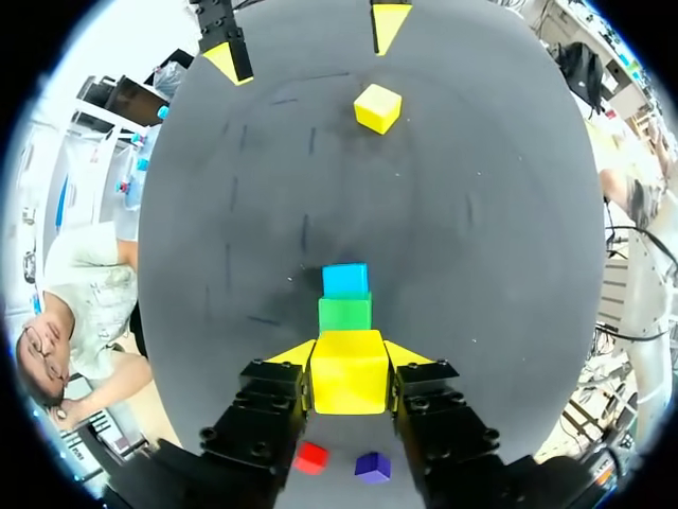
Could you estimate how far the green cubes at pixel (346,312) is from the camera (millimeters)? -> 130
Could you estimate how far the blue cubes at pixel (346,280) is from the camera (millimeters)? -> 159
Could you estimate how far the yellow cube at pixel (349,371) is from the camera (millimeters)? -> 80
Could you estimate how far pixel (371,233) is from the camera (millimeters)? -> 185
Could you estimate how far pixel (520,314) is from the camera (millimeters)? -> 165
